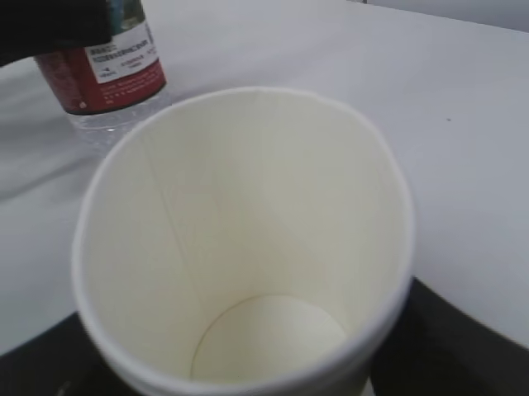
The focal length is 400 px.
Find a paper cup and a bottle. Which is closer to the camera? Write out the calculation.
Paper cup: pixel (243, 247), depth ≈ 14.6 cm
Bottle: pixel (109, 86), depth ≈ 25.0 cm
Comparison: 14.6 < 25.0
Answer: paper cup
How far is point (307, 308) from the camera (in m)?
0.158
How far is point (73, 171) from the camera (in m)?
0.277
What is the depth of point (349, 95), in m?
0.304
